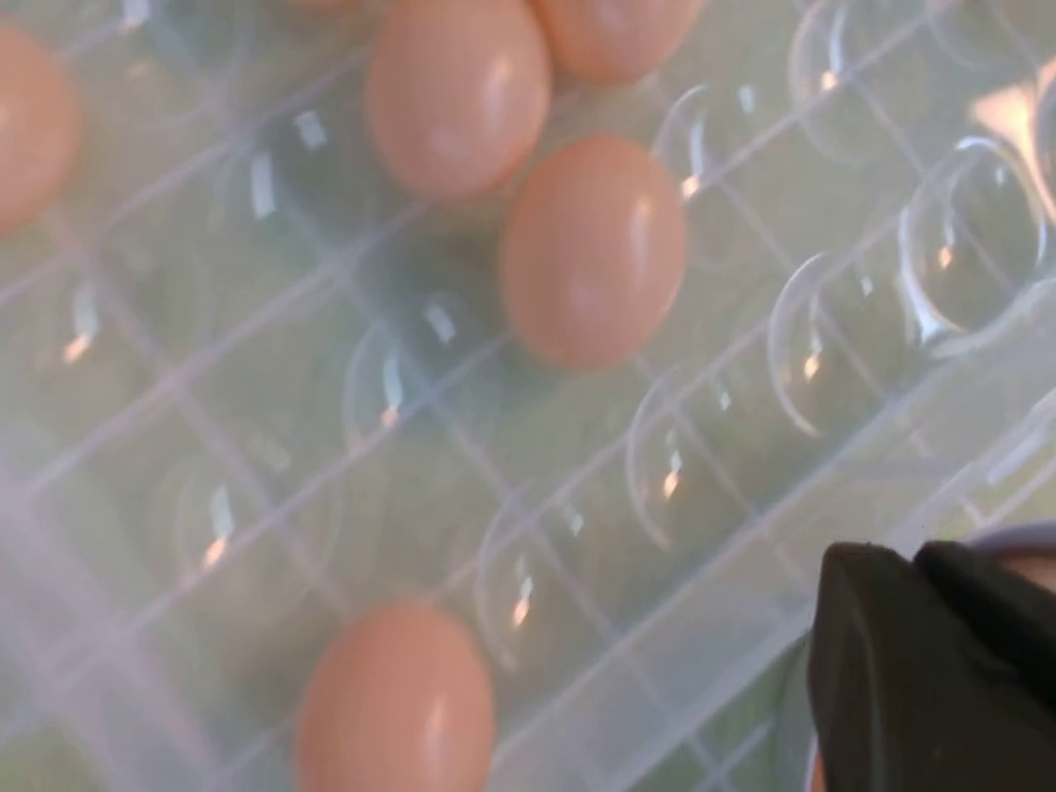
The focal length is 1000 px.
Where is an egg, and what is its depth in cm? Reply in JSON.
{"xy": [591, 251], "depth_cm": 21.9}
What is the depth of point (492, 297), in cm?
25.5
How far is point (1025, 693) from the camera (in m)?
0.081
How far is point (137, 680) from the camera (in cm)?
23.4
